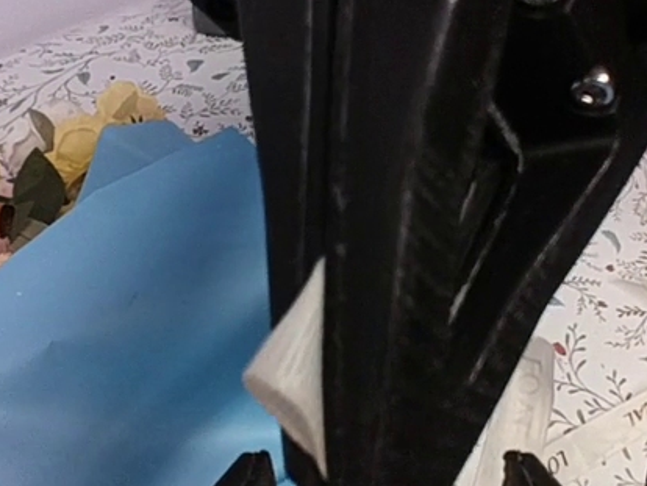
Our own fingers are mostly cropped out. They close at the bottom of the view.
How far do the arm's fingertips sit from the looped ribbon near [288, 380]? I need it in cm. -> 5.8
